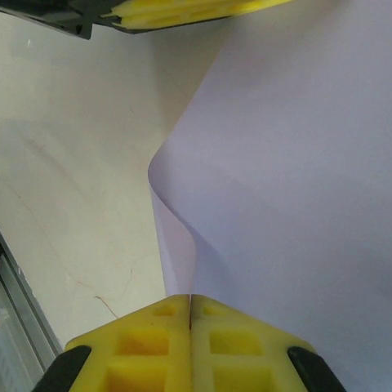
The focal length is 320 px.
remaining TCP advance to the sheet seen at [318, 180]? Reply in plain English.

Approximately 0.6 inches.

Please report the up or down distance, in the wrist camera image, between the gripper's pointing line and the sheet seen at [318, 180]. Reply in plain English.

Offset is 1.4 inches up.

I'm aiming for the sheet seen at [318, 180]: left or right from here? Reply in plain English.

It's right for the sheet seen at [318, 180].

